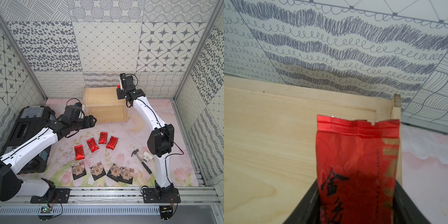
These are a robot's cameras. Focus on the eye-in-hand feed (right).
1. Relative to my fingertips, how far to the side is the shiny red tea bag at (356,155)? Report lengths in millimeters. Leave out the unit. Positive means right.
+1
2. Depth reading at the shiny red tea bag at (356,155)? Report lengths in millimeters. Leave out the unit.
66
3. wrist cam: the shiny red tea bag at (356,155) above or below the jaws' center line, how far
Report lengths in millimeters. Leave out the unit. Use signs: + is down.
-39
